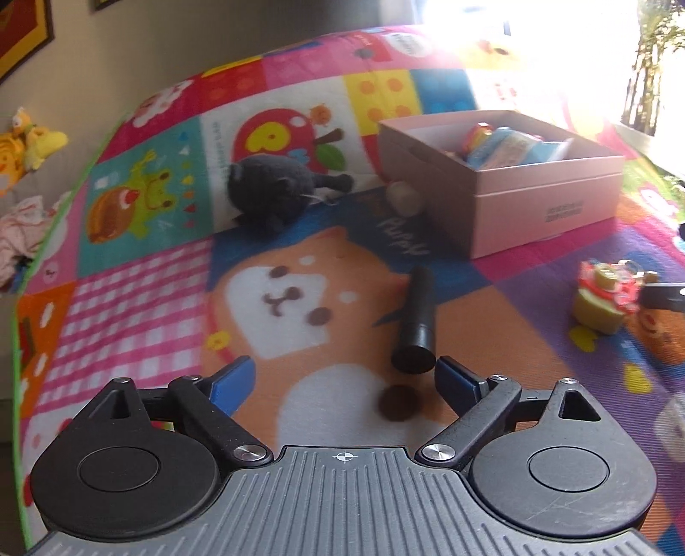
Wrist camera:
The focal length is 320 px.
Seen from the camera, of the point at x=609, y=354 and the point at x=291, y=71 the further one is the point at x=291, y=71.
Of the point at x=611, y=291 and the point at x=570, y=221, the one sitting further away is the point at x=570, y=221.
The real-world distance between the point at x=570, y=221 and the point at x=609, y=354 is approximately 5.4 in.
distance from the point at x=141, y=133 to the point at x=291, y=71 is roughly 9.3 in
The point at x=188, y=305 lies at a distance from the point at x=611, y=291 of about 12.0 in.
